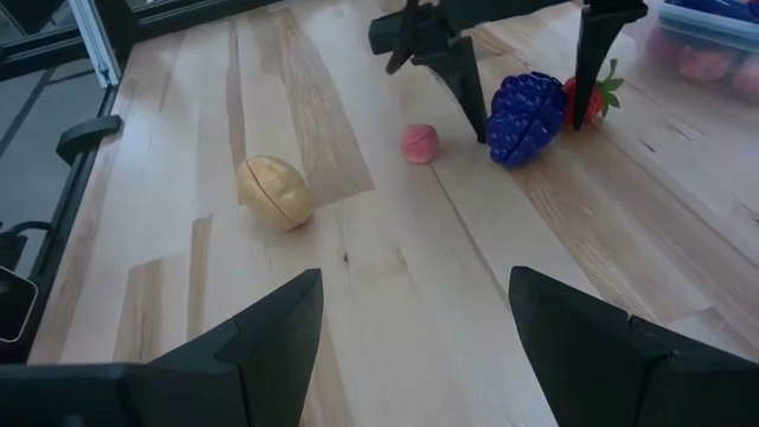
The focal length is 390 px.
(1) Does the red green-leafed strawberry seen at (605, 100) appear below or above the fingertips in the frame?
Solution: The red green-leafed strawberry seen at (605, 100) appears above the fingertips in the frame.
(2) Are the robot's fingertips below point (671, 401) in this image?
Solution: No.
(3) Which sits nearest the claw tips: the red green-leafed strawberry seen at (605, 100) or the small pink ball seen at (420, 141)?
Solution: I'd say the small pink ball.
